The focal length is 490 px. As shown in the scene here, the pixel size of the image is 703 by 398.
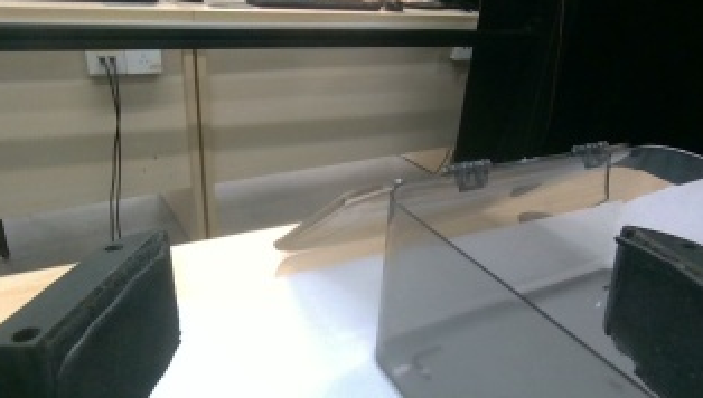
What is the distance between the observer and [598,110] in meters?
1.325

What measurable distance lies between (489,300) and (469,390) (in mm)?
43

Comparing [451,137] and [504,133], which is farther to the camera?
[451,137]

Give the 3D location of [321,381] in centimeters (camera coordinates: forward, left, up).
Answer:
(24.1, 1.5, -9.2)

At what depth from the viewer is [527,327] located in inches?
6.05

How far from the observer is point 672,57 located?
3.709 feet

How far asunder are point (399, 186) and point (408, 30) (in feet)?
3.335

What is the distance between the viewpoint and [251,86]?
4.613ft

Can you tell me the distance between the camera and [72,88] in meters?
1.149

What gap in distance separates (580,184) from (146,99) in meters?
1.185

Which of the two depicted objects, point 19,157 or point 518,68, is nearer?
point 19,157

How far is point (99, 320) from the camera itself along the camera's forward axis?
65 millimetres

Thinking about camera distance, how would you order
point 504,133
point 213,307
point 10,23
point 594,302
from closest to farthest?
point 213,307, point 594,302, point 10,23, point 504,133

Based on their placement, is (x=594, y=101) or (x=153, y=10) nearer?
(x=153, y=10)

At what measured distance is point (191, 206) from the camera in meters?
1.497

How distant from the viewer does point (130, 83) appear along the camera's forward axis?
1.211 meters

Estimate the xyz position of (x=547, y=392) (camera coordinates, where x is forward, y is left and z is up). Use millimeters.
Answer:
(151, -62, -61)

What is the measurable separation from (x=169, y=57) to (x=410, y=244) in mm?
1211

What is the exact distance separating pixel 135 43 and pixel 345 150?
0.889 meters

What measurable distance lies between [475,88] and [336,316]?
120.8 centimetres

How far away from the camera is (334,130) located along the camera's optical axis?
1613 millimetres

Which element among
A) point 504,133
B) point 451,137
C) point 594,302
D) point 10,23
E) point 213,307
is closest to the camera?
point 213,307

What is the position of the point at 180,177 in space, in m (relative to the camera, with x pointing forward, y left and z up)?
(1.399, 0.497, 0.061)
